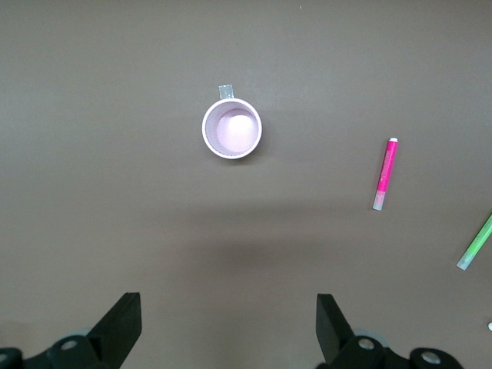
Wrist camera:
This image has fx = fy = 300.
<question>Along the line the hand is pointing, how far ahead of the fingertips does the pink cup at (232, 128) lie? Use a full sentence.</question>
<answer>In the pointing direction, the distance still to close between the jaws and the pink cup at (232, 128) is 38.1 cm.</answer>
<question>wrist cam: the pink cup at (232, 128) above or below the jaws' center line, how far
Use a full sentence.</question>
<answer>To bring the jaws onto the pink cup at (232, 128) vertically in the wrist view, the gripper should travel 13.5 cm up.</answer>
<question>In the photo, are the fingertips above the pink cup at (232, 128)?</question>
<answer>No.</answer>
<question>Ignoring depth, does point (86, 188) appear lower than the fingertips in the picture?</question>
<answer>No.</answer>
